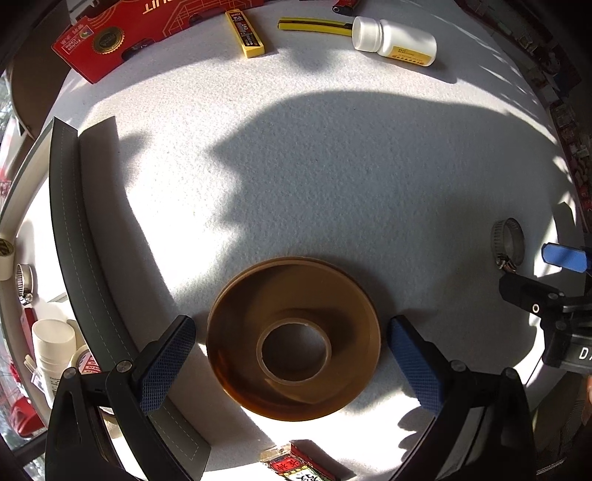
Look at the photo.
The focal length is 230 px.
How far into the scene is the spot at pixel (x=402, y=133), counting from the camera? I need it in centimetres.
11.7 centimetres, roughly.
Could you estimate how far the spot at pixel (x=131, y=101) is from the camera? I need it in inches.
I'd estimate 4.7 inches.
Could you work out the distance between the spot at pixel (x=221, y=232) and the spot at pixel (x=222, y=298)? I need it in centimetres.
approx 3.4 centimetres
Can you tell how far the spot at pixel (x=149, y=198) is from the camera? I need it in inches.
The spot at pixel (x=149, y=198) sits about 4.5 inches away.
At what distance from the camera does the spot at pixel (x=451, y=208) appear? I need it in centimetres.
Approximately 11.4 centimetres.
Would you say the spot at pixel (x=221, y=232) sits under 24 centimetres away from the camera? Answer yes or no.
yes
